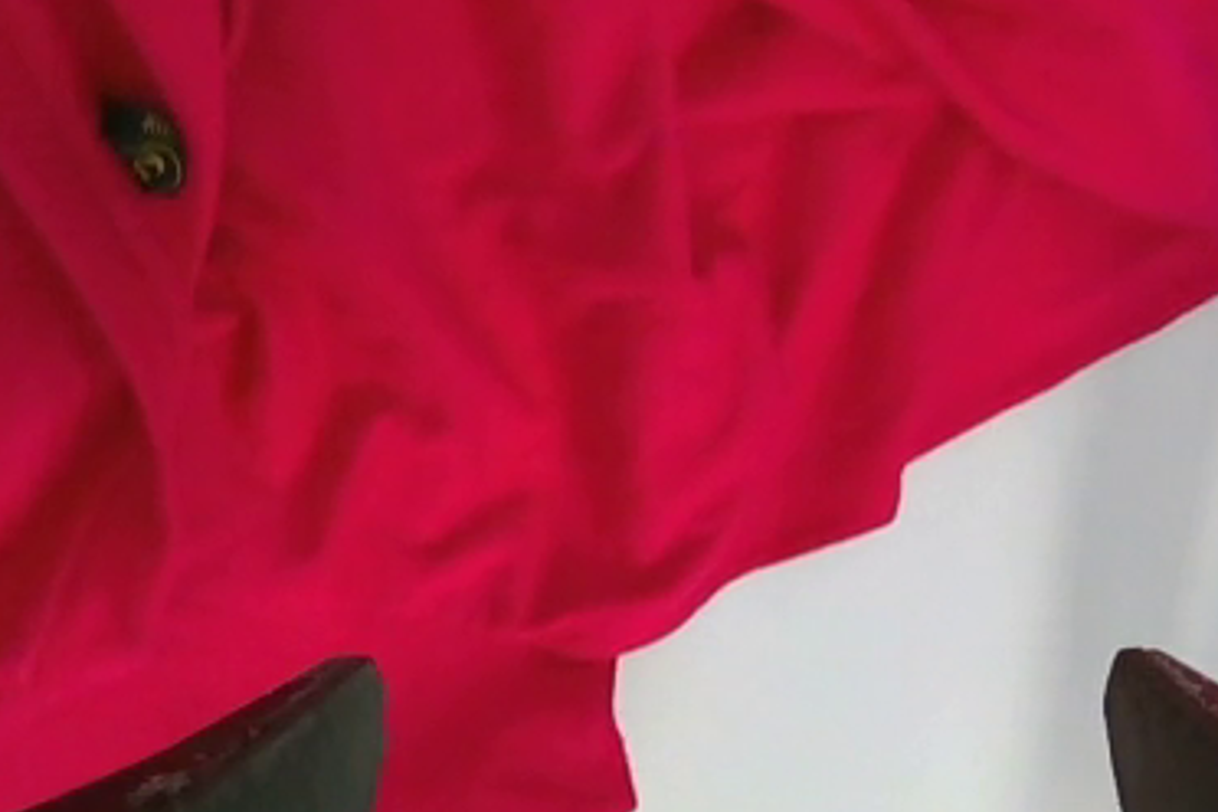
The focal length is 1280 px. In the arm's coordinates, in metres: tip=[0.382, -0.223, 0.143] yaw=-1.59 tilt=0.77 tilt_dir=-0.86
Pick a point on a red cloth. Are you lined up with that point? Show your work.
Red cloth: pixel (695, 112)
Where the gripper would land if it went straight down: (367, 417)
Gap right in the image ≈ 0.075 m
Gap up in the image ≈ 0.050 m
Image right, in the arm's axes = (cos(yaw), sin(yaw)) = (cos(-1.59), sin(-1.59)) = (-0.019, -1.000)
Image up, in the arm's axes = (-sin(yaw), cos(yaw)) = (1.000, -0.019)
Move = gap right × image right + gap up × image up = 0.075 × (-0.019, -1.000) + 0.050 × (1.000, -0.019) = (0.049, -0.076) m
Target = tip + move = (0.382, -0.223) + (0.049, -0.076) = (0.431, -0.299) m
Length of the move = √(0.049² + (-0.076)²) = 0.090 m
Lined up (within 0.02 m)? 0.090 ≥ 0.02, so no
